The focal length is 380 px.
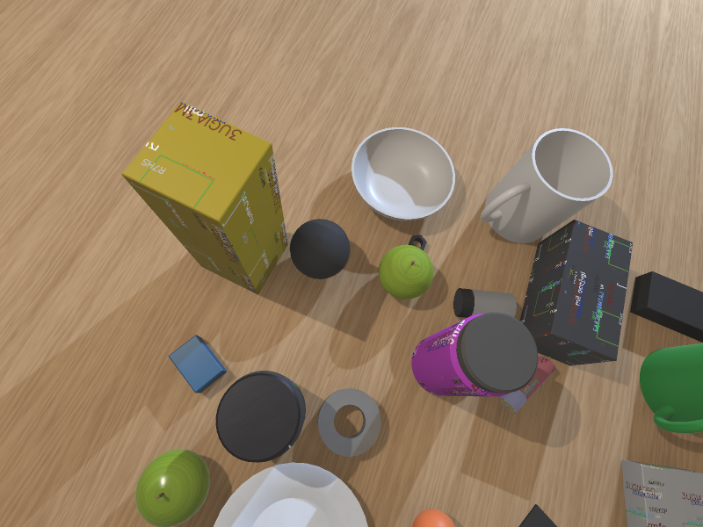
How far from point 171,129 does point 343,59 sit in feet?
1.22

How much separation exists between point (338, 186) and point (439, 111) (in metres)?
0.19

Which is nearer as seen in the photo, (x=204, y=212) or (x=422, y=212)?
(x=204, y=212)

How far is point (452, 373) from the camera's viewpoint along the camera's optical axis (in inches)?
12.13

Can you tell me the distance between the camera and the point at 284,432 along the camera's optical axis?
0.986 feet

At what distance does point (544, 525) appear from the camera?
38.6 centimetres

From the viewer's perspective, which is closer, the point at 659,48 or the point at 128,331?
the point at 128,331

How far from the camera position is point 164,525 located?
1.054 ft

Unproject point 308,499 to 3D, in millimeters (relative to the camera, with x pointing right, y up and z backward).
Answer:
(-42, -229, -372)

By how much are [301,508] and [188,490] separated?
0.11 m

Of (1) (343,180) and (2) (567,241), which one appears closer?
(2) (567,241)

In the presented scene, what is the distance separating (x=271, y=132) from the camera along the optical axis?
0.51 m

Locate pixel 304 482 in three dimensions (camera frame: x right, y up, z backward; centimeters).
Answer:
(-4.5, -21.2, -37.0)

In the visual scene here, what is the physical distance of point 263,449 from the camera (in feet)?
0.97

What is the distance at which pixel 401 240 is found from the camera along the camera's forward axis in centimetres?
47.5

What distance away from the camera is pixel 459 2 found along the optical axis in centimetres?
62.1

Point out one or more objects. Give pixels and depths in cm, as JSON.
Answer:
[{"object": "bowl", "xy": [402, 174], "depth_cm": 50.1}, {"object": "box", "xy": [577, 294], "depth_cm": 39.4}, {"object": "block", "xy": [197, 364], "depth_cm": 38.6}, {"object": "mug", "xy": [538, 201], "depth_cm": 40.6}]

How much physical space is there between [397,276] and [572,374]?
0.24 meters
